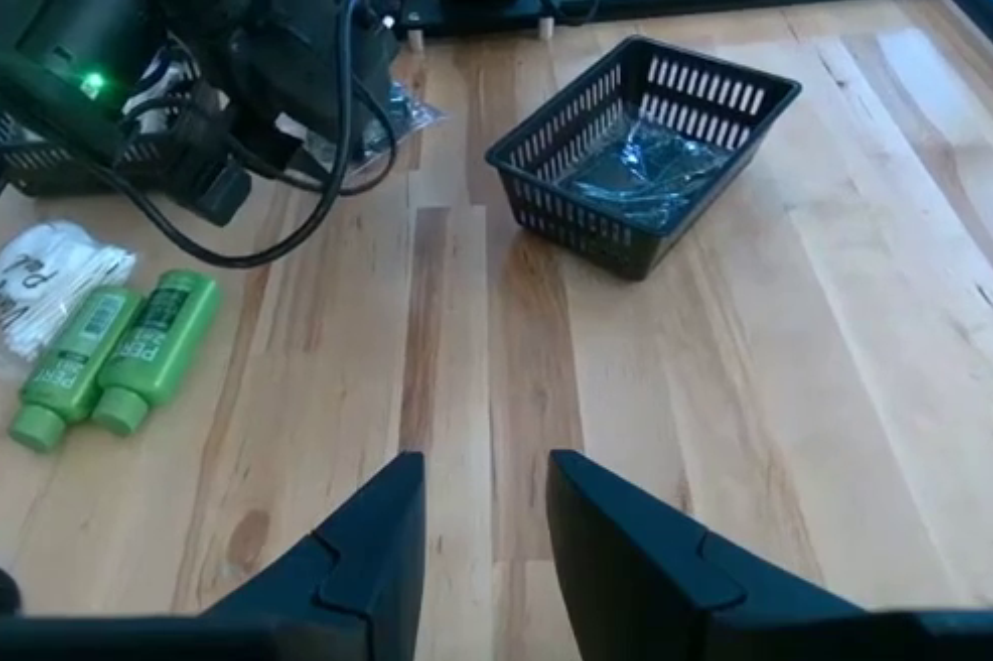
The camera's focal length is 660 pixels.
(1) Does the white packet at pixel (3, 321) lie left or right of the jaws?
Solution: My answer: left.
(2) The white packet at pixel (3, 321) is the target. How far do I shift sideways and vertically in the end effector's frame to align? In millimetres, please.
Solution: The in-plane displacement from the gripper axis to the white packet at pixel (3, 321) amounts to 261 millimetres to the left and 54 millimetres down.
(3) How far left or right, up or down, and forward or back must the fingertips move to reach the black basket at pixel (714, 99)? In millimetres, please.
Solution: Move 161 millimetres to the right, 66 millimetres up and 335 millimetres forward.
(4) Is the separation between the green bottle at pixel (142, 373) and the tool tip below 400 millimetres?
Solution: Yes
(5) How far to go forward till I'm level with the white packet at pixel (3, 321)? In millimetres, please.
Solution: I'd say 262 millimetres.
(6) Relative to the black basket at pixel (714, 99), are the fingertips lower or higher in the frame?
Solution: The fingertips are lower in the frame.
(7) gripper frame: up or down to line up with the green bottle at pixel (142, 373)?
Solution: In the gripper's own frame, pointing straight at the green bottle at pixel (142, 373) requires the gripper to move down.
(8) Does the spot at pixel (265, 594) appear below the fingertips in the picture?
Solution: Yes.
